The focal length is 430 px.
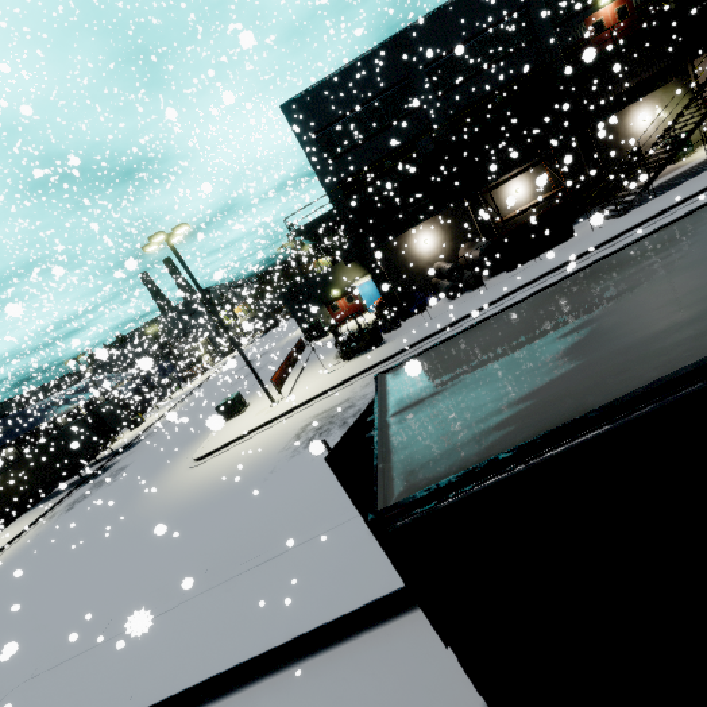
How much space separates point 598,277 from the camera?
4044 mm

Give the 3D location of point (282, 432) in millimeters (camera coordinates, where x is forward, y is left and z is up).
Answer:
(19092, 3085, -3527)

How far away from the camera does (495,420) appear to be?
2651 millimetres

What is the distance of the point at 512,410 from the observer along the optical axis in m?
2.65

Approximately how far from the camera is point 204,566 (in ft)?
37.8

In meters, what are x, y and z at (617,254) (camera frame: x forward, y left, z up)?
(4.37, -2.74, 1.02)

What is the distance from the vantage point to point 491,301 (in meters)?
19.6

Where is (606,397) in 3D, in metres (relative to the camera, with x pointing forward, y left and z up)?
(2.25, -1.37, -0.24)

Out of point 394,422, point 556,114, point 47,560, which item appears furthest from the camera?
point 556,114

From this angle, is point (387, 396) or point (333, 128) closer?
point (387, 396)

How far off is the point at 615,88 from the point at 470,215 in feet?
38.8

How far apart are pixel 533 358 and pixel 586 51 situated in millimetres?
5460

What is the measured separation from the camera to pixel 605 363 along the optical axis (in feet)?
8.43

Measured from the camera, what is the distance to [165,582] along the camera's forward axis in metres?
11.9

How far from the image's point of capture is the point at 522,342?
11.7ft

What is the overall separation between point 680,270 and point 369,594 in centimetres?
632

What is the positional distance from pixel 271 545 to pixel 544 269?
16.8 metres

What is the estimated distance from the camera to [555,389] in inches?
103

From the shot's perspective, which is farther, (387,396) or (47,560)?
(47,560)

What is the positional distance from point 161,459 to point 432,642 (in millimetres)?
25668

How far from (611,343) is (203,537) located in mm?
13523

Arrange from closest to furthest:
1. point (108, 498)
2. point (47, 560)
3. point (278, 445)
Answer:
point (278, 445) < point (47, 560) < point (108, 498)

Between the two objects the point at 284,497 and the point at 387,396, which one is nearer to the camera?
the point at 387,396
